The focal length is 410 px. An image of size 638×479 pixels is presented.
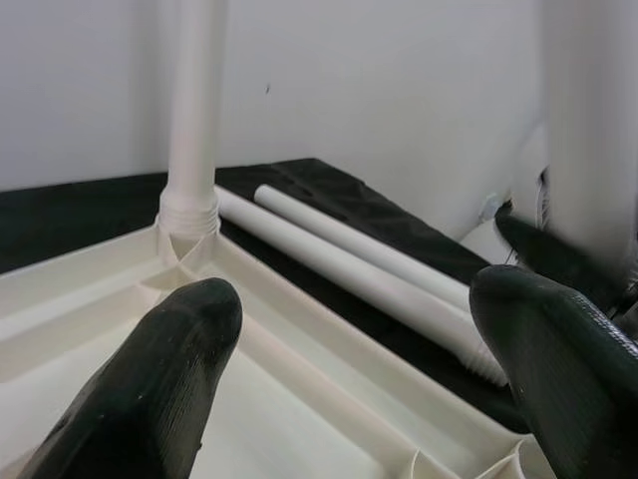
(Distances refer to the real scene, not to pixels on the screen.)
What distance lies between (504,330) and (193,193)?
0.871 feet

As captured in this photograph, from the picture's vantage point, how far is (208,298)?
8.6 centimetres

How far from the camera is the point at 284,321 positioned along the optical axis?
0.316 meters

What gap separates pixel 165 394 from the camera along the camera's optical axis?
6.1cm

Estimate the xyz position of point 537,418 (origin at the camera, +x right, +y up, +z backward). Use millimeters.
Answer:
(39, -33, -75)

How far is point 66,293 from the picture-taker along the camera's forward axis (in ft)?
0.884

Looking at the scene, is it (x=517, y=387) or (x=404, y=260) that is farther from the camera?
(x=404, y=260)

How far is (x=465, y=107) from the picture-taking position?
0.840 meters

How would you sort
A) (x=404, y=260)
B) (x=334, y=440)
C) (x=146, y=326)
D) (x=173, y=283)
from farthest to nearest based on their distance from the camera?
(x=404, y=260)
(x=173, y=283)
(x=334, y=440)
(x=146, y=326)

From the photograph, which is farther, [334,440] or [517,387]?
[334,440]

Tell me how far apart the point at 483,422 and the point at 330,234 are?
224 millimetres

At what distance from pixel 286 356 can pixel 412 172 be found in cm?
65.5

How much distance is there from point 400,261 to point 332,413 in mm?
183

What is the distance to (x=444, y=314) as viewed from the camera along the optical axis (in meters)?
0.347

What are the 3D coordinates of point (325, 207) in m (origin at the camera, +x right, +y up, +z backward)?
(0.002, 0.043, -0.532)

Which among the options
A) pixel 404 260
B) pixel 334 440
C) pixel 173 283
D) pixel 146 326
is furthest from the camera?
pixel 404 260

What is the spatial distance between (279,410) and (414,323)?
148 mm

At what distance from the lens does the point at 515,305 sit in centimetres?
8.2

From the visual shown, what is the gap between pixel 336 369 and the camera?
0.294m

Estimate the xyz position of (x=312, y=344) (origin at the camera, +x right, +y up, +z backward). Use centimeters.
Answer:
(-0.8, -7.7, -30.5)

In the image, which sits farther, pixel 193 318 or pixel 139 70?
pixel 139 70

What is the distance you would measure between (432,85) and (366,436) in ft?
2.304

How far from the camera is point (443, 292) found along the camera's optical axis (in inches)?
14.89
